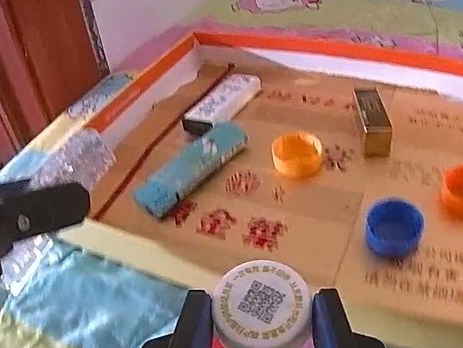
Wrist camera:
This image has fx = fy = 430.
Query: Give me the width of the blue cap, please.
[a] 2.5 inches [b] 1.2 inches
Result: [b]
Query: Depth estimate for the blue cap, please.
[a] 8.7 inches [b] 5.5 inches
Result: [a]
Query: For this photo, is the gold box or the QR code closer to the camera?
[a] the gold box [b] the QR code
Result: [b]
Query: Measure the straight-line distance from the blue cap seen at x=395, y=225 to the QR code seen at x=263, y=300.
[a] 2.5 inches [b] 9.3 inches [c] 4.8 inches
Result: [c]
